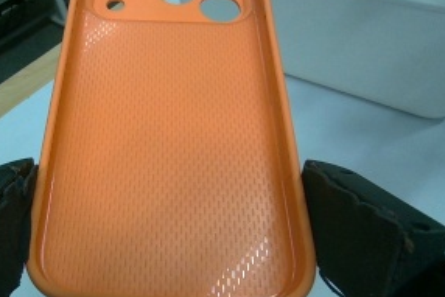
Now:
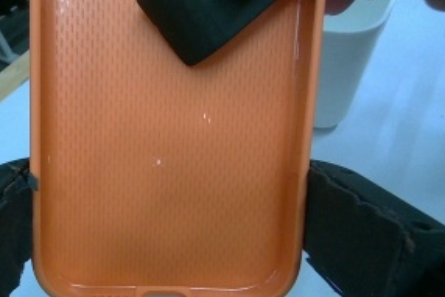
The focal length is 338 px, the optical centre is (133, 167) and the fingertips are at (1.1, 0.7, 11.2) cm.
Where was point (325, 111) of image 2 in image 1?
[431, 99]
